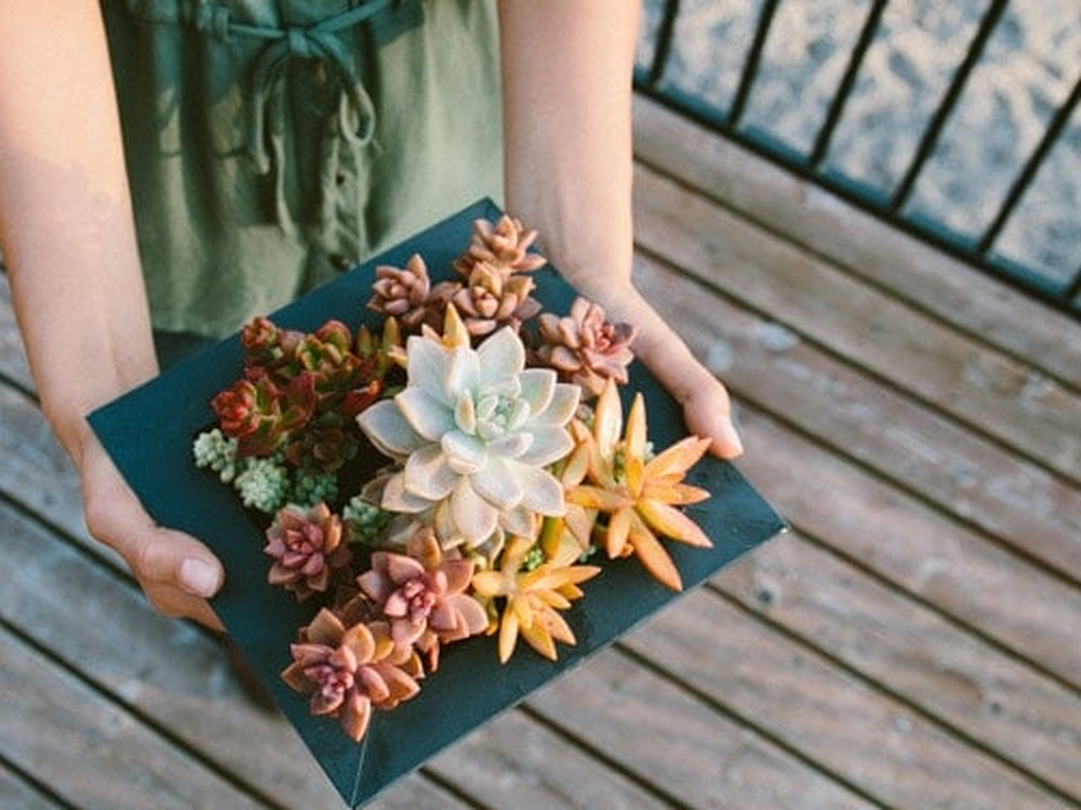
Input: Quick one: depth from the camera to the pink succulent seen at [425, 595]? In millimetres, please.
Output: 830 mm
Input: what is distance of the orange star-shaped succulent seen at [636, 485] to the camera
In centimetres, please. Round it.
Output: 87 cm
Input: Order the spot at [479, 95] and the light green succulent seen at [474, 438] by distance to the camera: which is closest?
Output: The light green succulent seen at [474, 438]
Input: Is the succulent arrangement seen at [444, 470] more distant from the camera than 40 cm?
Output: Yes
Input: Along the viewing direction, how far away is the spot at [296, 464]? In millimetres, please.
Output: 907 mm
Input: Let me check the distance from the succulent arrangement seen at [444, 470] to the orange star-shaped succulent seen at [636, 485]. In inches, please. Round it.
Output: 4 in
